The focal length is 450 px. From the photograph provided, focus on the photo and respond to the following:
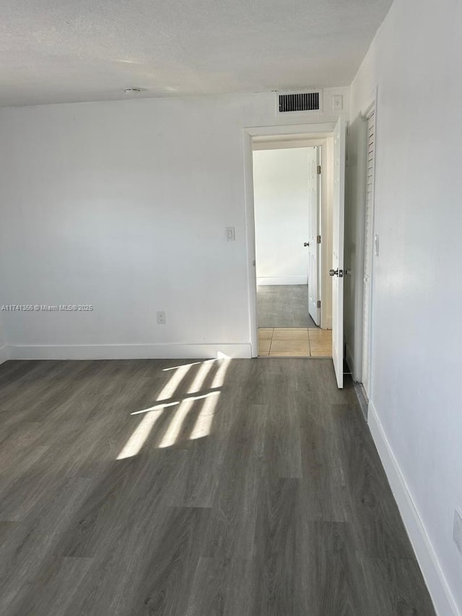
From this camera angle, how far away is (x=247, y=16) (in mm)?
2180

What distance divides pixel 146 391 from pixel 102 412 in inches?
17.4

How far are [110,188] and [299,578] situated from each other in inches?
137

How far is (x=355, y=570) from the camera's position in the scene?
1.80 meters

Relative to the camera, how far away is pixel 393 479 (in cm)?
224

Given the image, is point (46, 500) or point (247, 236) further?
point (247, 236)

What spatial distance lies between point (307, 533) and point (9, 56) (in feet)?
10.0

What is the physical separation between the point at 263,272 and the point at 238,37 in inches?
213

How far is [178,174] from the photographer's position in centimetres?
405

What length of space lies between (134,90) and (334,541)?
340 cm

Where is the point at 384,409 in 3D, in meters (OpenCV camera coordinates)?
(0.86, 0.57, 2.51)

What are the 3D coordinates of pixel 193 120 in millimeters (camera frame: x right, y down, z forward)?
(-326, -1641, 3928)

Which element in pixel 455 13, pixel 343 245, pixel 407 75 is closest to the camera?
pixel 455 13

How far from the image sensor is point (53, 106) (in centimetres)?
400

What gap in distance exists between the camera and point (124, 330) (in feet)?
14.6

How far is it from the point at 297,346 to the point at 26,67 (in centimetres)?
325

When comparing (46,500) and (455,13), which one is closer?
(455,13)

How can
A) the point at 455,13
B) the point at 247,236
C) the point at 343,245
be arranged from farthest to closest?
the point at 247,236 → the point at 343,245 → the point at 455,13

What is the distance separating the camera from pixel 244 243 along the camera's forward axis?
4117mm

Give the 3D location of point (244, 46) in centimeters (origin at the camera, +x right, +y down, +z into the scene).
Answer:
(8, -152, 261)

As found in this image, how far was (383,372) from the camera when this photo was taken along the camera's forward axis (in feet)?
8.26

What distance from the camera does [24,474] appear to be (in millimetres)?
2605

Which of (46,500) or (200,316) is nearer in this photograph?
(46,500)
